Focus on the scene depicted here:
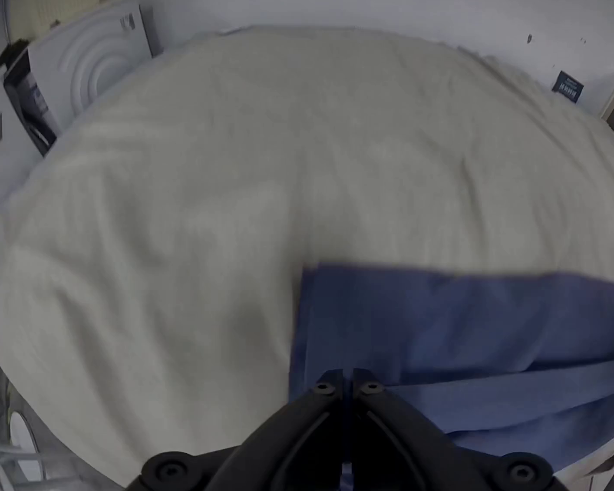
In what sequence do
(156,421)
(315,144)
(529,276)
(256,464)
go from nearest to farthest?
(256,464), (156,421), (529,276), (315,144)

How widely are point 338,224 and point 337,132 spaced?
0.121m

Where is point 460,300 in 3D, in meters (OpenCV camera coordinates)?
(0.105, 0.037, 0.145)

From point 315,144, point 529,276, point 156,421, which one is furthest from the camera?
point 315,144

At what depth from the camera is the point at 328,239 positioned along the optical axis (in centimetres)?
17.8

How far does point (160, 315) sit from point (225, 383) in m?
0.069

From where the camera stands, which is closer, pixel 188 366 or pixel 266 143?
pixel 188 366

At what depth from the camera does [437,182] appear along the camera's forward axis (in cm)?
20.5

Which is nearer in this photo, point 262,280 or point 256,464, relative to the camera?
point 256,464

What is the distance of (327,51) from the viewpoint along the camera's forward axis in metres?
0.422

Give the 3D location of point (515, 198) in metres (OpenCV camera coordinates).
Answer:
(0.218, -0.055, 0.197)

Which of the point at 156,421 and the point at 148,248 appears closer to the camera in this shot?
the point at 156,421

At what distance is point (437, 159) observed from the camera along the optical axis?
0.222 meters

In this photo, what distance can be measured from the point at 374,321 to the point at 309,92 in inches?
11.99

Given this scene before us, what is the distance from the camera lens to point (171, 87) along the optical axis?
37.6 cm

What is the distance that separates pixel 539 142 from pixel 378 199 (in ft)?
1.167

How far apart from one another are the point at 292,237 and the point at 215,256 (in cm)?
5.9

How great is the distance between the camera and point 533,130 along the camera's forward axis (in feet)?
0.919

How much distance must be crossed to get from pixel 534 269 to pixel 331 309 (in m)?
0.185

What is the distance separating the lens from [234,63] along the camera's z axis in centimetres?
40.5

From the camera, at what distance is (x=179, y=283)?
6.60 inches

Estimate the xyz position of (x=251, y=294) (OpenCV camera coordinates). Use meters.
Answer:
(-0.037, 0.032, 0.160)

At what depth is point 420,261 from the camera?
165 mm
